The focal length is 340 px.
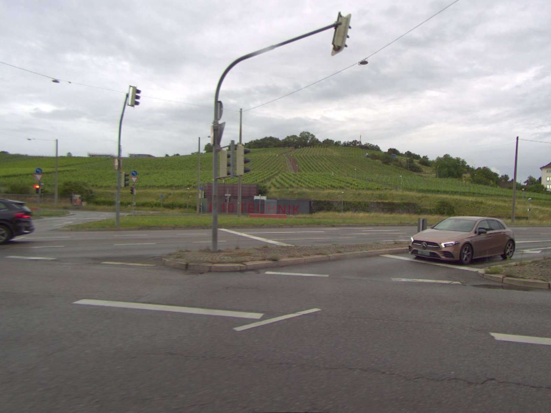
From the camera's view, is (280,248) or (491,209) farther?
(491,209)

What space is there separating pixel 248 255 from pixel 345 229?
12.9 metres

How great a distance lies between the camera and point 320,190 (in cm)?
6823

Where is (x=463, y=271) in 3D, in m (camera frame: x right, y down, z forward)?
(4.89, 1.62, 8.54)

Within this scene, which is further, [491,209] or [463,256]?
[491,209]

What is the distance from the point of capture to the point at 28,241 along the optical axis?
1282 cm

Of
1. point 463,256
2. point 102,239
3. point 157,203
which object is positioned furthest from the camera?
point 157,203

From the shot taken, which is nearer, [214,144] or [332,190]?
[214,144]

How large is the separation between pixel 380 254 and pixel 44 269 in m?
9.29

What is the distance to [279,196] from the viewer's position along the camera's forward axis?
198 feet

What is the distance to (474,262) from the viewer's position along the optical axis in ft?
32.1

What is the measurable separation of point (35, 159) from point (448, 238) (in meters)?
39.0

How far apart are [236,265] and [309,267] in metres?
2.03

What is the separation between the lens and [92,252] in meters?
10.5

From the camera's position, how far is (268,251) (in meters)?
9.69

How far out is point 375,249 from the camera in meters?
11.8

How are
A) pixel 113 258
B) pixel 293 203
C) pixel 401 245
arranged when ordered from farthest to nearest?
1. pixel 293 203
2. pixel 401 245
3. pixel 113 258

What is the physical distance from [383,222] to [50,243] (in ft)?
72.7

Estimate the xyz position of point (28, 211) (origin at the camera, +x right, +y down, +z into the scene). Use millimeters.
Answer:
(-9031, 165, 12971)

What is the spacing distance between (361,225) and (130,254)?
1726cm

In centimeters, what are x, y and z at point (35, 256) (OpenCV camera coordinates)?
(-639, 129, 941)

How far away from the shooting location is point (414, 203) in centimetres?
6255

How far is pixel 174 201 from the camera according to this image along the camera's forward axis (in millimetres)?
64327
